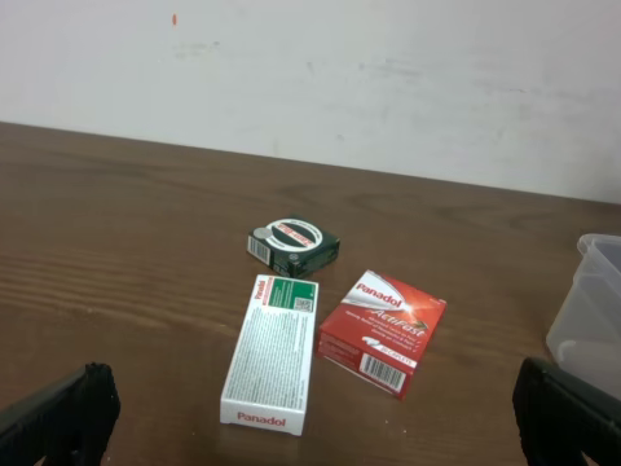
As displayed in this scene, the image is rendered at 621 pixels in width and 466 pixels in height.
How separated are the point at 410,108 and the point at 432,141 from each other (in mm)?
59

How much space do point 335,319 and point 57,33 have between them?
1.702 ft

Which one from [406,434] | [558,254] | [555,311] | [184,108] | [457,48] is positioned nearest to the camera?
[406,434]

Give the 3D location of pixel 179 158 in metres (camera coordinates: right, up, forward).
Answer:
(-0.178, 0.101, 0.567)

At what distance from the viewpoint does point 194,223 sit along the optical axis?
0.440 m

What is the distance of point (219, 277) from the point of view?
0.371 metres

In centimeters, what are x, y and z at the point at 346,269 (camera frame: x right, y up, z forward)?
(3.4, -3.5, 40.4)

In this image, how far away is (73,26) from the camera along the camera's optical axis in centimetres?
52.5

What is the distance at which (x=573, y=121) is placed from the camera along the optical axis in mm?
560

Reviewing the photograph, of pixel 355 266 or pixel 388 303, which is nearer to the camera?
pixel 388 303

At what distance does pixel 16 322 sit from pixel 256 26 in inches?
16.26

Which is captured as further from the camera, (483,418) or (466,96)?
(466,96)

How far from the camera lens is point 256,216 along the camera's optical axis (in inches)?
18.32

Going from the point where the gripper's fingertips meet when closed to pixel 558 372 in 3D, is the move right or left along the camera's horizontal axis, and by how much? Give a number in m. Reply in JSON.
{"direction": "right", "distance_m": 0.051}

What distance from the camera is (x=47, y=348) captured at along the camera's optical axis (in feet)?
0.930

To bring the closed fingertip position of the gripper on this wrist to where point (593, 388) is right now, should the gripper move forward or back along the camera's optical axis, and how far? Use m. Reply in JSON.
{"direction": "back", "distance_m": 0.019}

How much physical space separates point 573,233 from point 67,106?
696 millimetres

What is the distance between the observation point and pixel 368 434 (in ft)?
0.859

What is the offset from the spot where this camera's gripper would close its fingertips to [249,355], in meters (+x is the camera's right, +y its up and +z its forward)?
(-0.038, -0.045, 0.176)

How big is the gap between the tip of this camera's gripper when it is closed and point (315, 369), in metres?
0.213

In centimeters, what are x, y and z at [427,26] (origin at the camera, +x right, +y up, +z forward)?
(14.1, 24.9, 50.7)

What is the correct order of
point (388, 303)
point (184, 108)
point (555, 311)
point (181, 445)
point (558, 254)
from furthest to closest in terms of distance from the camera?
1. point (184, 108)
2. point (558, 254)
3. point (555, 311)
4. point (388, 303)
5. point (181, 445)

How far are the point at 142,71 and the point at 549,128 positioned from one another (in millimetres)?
548

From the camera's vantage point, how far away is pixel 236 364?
0.265m

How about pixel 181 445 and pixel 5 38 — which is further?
pixel 5 38

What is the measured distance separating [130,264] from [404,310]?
238 mm

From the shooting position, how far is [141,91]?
1.852ft
